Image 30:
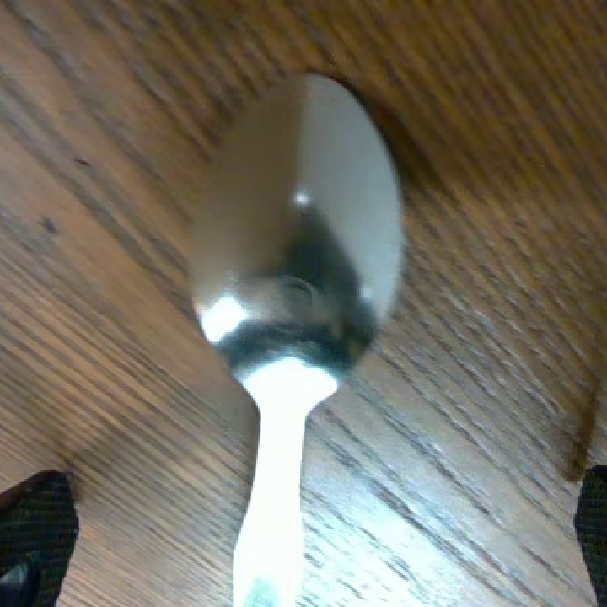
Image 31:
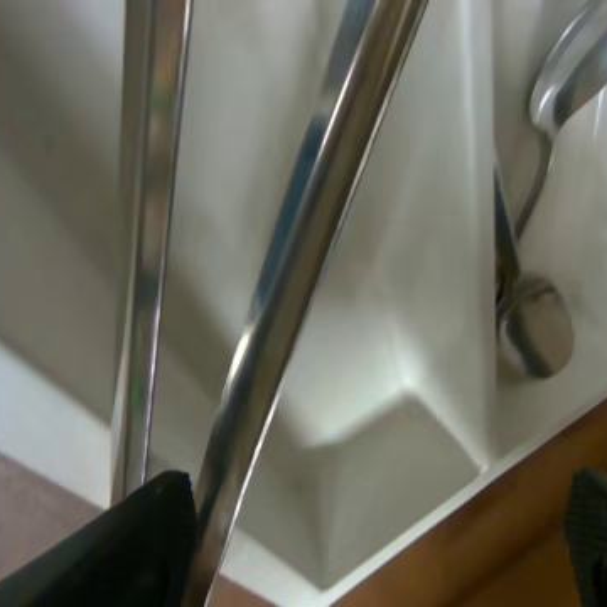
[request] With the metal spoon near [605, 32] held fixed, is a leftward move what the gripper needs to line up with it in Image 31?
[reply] nope
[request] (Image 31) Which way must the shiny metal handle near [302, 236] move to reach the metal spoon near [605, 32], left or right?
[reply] right
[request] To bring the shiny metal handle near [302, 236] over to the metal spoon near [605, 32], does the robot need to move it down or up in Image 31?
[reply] up
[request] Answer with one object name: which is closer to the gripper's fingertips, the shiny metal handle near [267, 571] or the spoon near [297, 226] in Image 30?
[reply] the shiny metal handle
